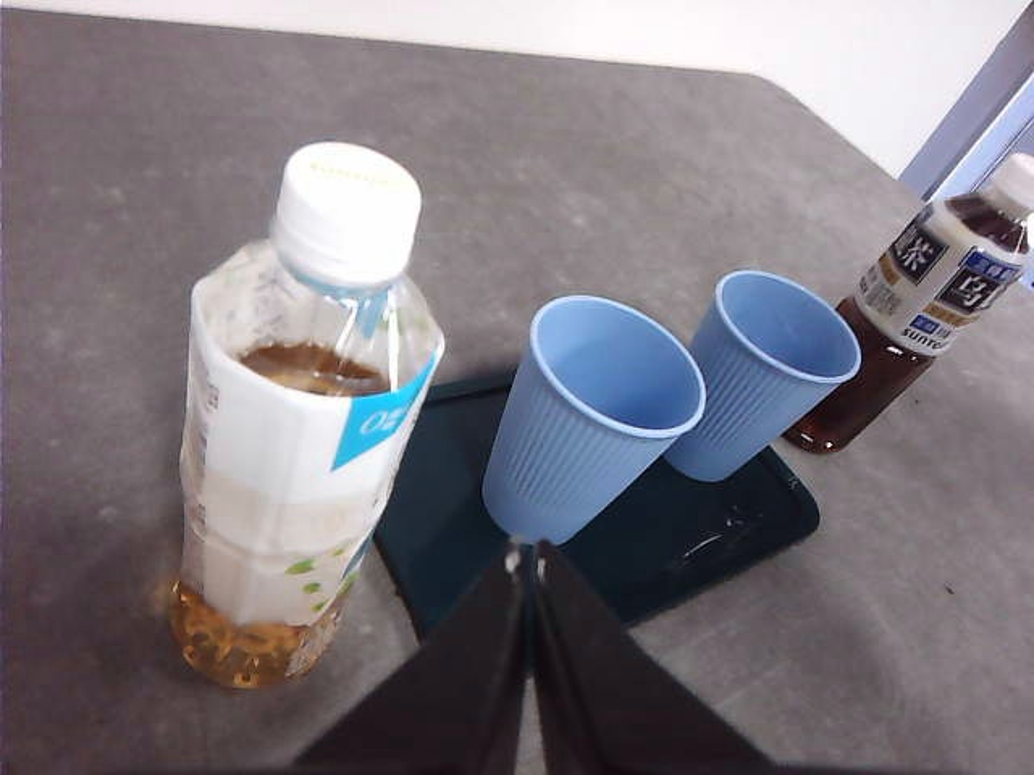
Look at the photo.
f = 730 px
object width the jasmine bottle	2.4 in.
